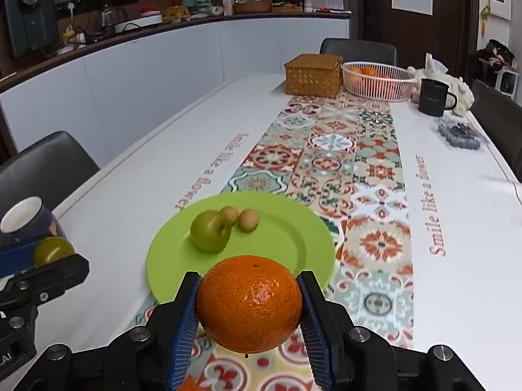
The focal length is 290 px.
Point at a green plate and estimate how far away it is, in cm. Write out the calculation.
Location: (290, 234)
Opposite edges: (148, 251), (331, 235)
Apparent size = √((331 − 148)² + (251 − 235)²) = 184 px
Physical size ≈ 22.2 cm
Depth = focal length × physical size / apparent size = 290 × 22.2 / 184 = 35.0 cm
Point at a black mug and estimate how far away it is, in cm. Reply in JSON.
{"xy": [432, 98], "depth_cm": 66.4}
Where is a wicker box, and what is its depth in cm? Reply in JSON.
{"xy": [311, 75], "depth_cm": 79.0}
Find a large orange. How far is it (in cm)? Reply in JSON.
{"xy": [248, 296], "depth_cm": 9.5}
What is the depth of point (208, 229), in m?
0.331
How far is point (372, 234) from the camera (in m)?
0.361
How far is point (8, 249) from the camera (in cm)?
12.6
